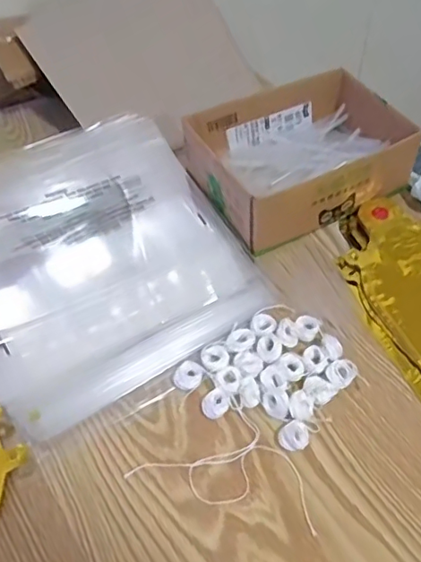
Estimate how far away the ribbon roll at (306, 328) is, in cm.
42.4
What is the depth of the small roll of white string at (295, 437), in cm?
37.0
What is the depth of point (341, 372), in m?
0.394
